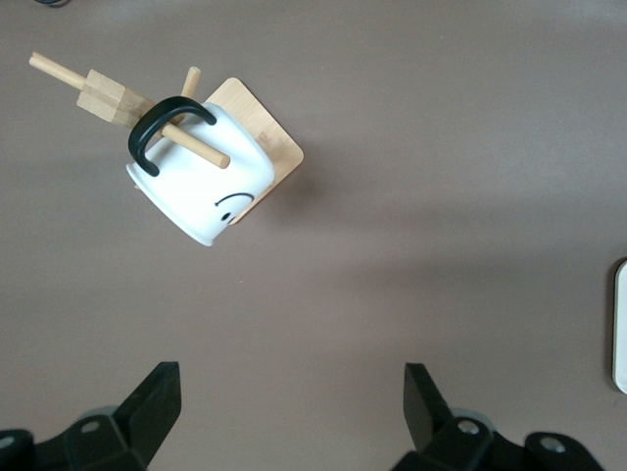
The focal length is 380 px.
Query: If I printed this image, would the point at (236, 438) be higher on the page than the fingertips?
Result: no
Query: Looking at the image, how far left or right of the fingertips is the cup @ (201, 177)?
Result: left: 7.6 centimetres
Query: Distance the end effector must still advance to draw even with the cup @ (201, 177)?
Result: 12.8 centimetres
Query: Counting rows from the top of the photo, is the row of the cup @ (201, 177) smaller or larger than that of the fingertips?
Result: smaller
